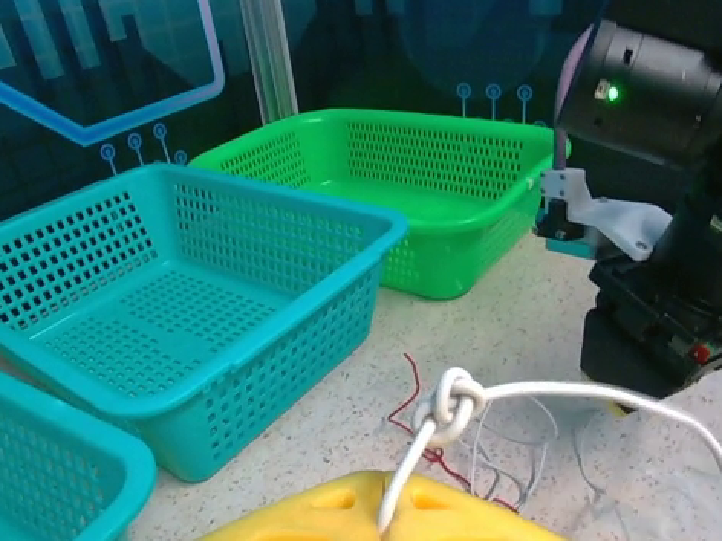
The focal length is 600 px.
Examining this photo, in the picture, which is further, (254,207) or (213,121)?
(213,121)

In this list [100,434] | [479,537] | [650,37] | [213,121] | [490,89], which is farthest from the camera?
[213,121]

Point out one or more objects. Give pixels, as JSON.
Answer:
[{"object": "white cable", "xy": [606, 396]}]

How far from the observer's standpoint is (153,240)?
2.130ft

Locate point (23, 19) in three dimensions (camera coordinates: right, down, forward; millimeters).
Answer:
(-310, -231, 556)

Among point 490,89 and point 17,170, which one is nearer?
point 17,170

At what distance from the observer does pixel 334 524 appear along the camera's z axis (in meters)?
0.072

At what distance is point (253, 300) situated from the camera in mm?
578

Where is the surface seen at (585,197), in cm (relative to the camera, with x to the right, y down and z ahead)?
(12.5, -4.1, 33.0)

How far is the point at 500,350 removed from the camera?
0.476 m

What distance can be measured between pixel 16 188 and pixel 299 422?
37.1 cm

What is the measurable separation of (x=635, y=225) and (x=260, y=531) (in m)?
0.295

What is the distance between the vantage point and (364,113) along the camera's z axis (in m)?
0.765

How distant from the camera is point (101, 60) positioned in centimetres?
62.6

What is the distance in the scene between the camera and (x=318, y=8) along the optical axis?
0.750m

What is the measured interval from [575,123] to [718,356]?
0.128m

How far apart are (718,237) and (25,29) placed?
0.594 meters

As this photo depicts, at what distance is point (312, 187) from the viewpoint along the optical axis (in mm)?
807
